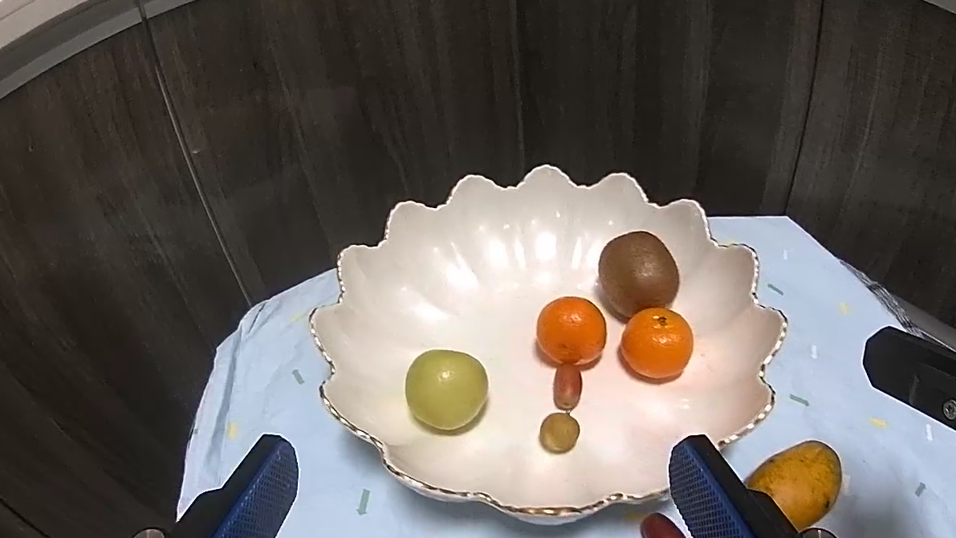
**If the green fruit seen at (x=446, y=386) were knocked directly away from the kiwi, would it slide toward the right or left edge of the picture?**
Left.

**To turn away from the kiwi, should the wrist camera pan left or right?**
Left.

